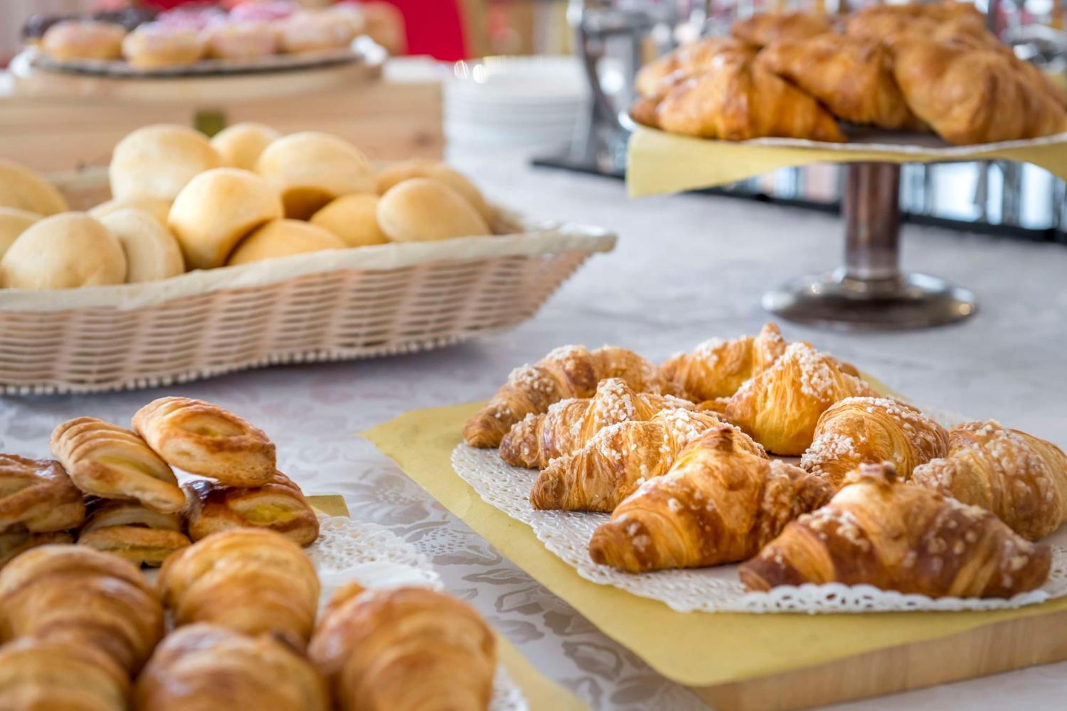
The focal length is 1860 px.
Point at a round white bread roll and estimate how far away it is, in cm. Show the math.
Pixel: (313, 171)
Endpoints: (256, 170), (373, 172)
Span in the image = √((373 − 256)² + (172 − 170)²) = 117 px
Actual span ≈ 8.0 cm
Distance = focal length × actual span / span in the image = 1860 × 8.0 / 117 = 127.2 cm
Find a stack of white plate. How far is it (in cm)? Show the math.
Pixel: (514, 102)
Endpoints: (445, 111), (588, 92)
Span in the image = √((588 − 445)² + (111 − 92)²) = 144 px
Actual span ≈ 16.1 cm
Distance = focal length × actual span / span in the image = 1860 × 16.1 / 144 = 208.0 cm
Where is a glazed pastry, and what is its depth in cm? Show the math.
Pixel: (900, 545)
Endpoints: (745, 562), (1050, 552)
Span in the image = √((1050 − 745)² + (562 − 552)²) = 305 px
Actual span ≈ 13.6 cm
Distance = focal length × actual span / span in the image = 1860 × 13.6 / 305 = 82.9 cm
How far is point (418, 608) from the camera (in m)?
0.754
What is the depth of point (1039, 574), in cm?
83.6
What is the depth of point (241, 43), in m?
1.878
